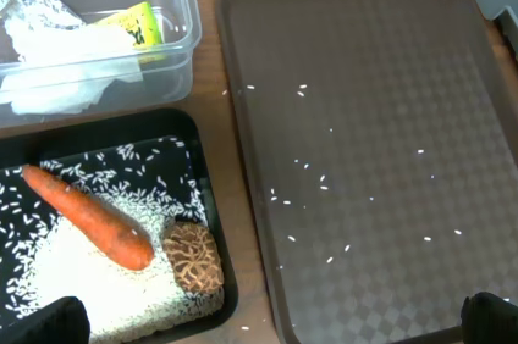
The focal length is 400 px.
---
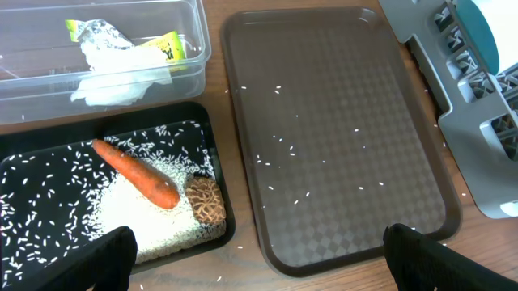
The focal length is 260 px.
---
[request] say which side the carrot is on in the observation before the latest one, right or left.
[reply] left
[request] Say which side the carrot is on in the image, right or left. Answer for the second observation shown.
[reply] left
